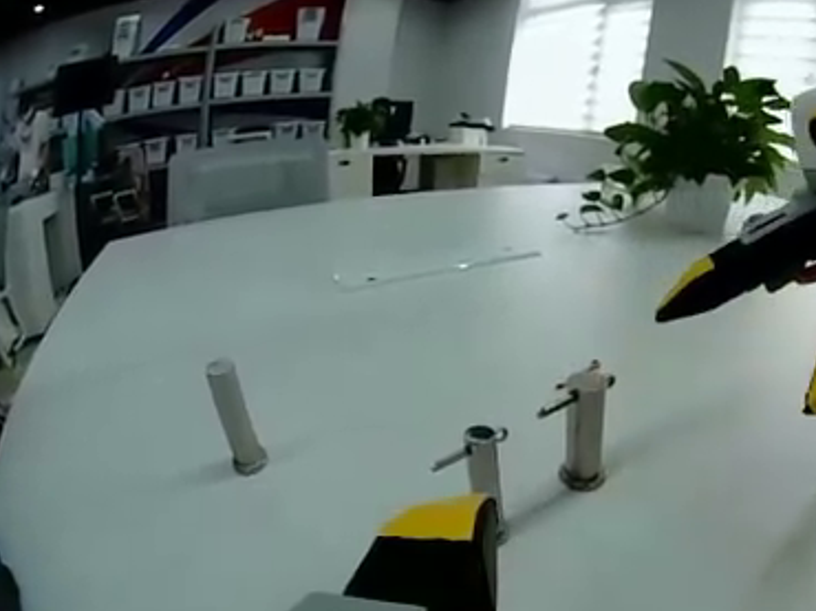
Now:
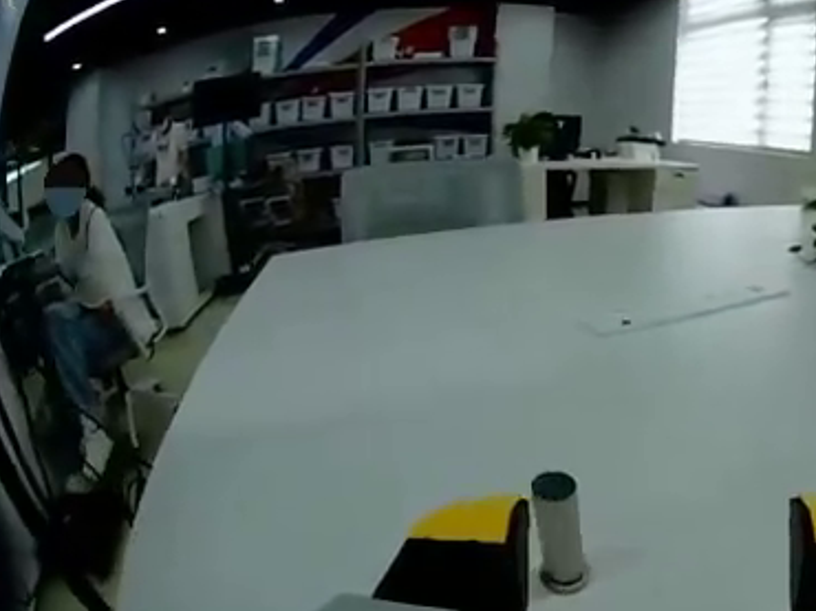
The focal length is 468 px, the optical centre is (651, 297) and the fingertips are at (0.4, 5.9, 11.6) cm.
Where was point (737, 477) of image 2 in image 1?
[430, 402]
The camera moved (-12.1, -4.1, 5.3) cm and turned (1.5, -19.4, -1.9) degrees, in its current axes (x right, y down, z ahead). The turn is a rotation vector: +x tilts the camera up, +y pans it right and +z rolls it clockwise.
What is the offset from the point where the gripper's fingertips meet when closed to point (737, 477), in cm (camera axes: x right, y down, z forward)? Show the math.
In image 1: (430, 402)
Lens distortion: too large to triangulate
Estimated depth ≈ 28.0 cm
Right of the camera ≈ 5.5 cm
Down from the camera ≈ 11.5 cm
Offset = (right, down, depth) - fingertips = (5.5, 11.5, 28.0) - (0.4, 5.9, 11.6) = (5.1, 5.6, 16.4) cm
Between the fingers? no
